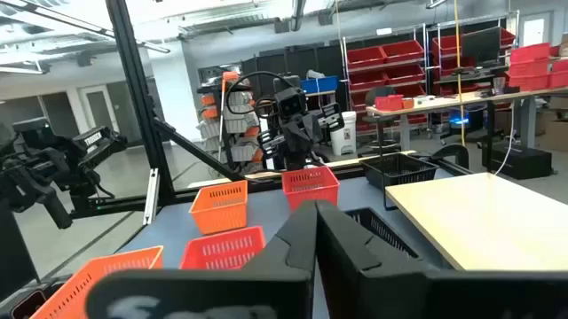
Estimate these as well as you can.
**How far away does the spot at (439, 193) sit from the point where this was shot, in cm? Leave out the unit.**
48

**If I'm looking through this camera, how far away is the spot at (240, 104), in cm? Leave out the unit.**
285

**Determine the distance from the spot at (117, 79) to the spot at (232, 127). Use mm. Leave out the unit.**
2199

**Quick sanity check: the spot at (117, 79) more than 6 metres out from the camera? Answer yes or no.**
No.

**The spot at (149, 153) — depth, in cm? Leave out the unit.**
74

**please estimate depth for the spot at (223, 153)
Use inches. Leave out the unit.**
111

